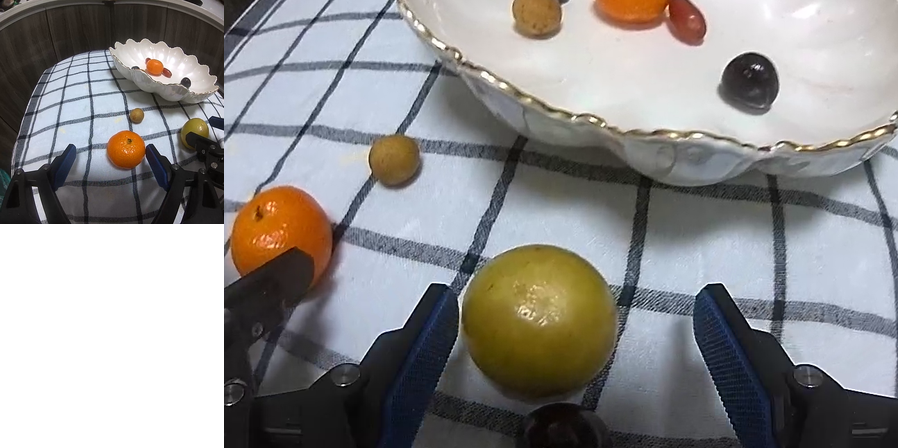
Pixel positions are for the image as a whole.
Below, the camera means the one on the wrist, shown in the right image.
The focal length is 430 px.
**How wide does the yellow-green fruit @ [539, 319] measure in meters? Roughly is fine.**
0.04 meters

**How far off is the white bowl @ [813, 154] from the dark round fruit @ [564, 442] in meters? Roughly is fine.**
0.11 meters

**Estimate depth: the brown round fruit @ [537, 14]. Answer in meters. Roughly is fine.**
0.22 meters

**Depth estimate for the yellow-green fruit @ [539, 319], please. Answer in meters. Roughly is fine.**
0.11 meters

